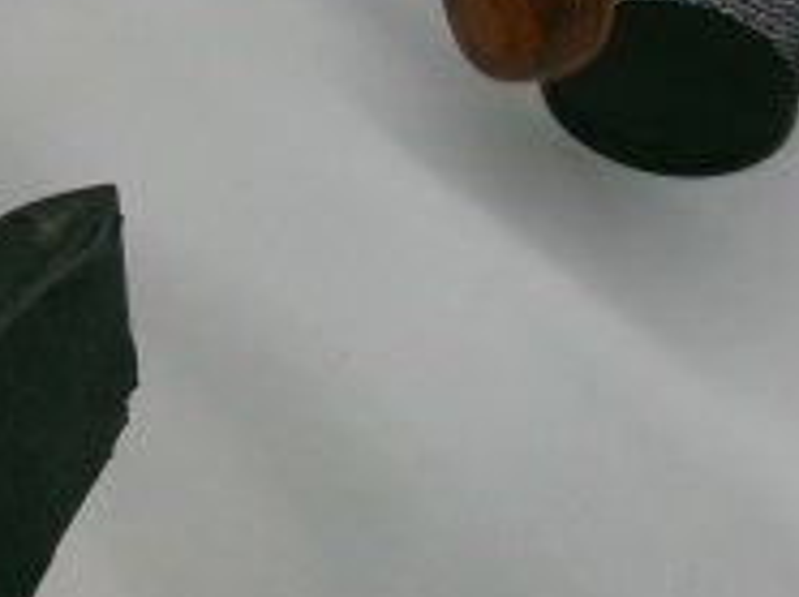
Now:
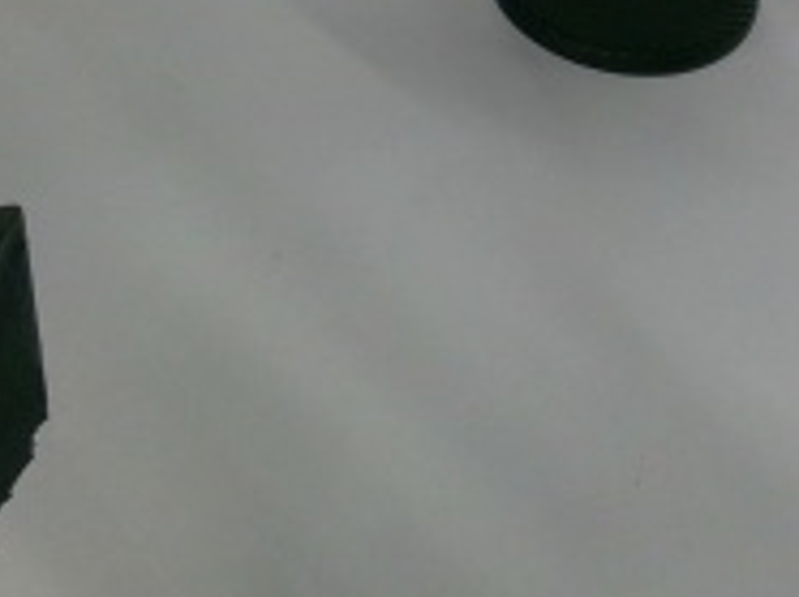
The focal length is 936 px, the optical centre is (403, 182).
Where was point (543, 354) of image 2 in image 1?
[600, 449]
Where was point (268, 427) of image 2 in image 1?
[340, 517]
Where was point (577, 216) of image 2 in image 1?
[630, 314]
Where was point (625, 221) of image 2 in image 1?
[675, 319]
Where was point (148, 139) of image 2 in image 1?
[224, 237]
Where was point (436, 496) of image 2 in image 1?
[500, 587]
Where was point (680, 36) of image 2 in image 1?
[723, 139]
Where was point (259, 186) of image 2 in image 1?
[329, 283]
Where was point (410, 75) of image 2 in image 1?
[468, 175]
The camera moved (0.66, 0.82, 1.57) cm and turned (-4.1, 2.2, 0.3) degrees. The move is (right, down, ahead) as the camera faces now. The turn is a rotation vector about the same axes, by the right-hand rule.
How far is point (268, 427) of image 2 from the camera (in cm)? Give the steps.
Match in image 1: (340, 517)
Lens distortion: small
With the camera's turn undone = (340, 517) rotated by (4.1, -2.2, -0.3) degrees = (307, 445)
Shift in x = 307 - 268 = 39 px
Pixels from centre = 307 - 403 = -96 px
Depth = (focal length · move right - pixels from centre · move ahead) / shift = (936 · 0.66 - (-96) · 1.57) / 39 = (617.76 - (-150.72)) / 39 = 768.48 / 39 = 19.7 cm
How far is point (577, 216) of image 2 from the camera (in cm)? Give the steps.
Match in image 1: (630, 314)
Lens distortion: small
With the camera's turn undone = (630, 314) rotated by (4.1, -2.2, -0.3) degrees = (591, 244)
Shift in y = 244 - 216 = 28 px
Pixels from centre = 244 - 182 = 62 px
Depth = (focal length · move down - pixels from centre · move ahead) / shift = (936 · 0.82 - 62 · 1.57) / 28 = (767.52 - 97.34) / 28 = 670.18 / 28 = 23.9 cm
